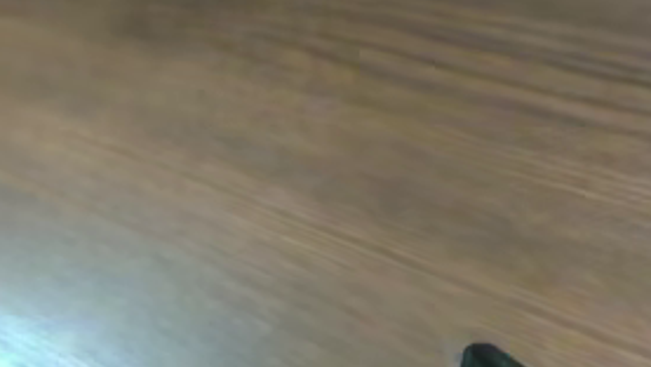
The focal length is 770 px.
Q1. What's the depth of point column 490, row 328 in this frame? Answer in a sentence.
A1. In this image, the depth of point column 490, row 328 is roughly 288 millimetres.

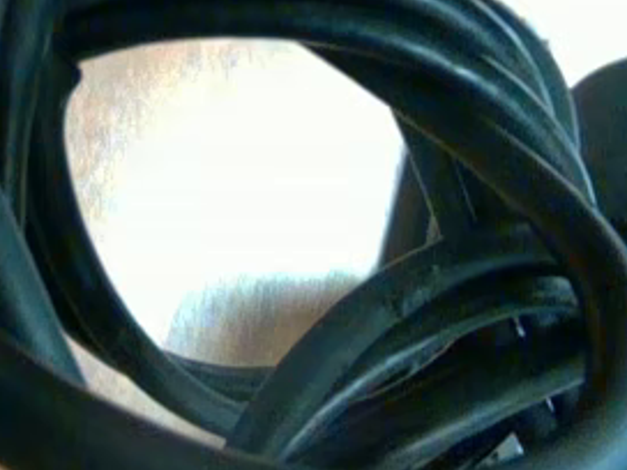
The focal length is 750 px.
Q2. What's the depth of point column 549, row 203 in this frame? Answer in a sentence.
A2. In this image, the depth of point column 549, row 203 is roughly 101 millimetres.

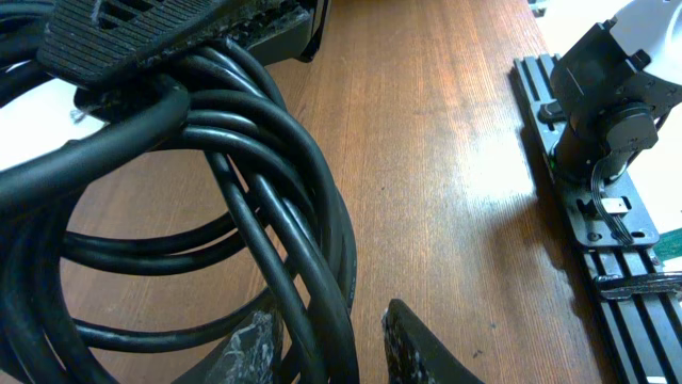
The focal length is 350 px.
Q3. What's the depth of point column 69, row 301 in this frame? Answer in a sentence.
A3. In this image, the depth of point column 69, row 301 is roughly 461 millimetres.

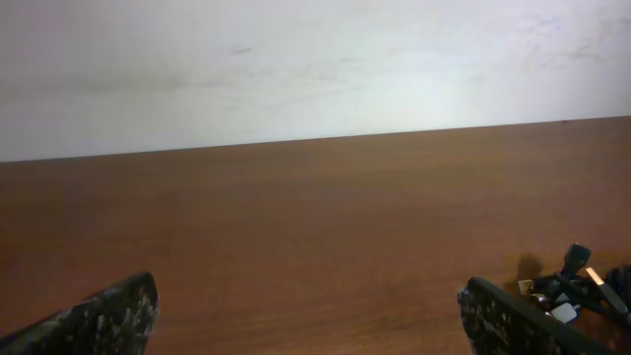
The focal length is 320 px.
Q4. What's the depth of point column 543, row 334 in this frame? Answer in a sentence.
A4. In this image, the depth of point column 543, row 334 is roughly 65 millimetres.

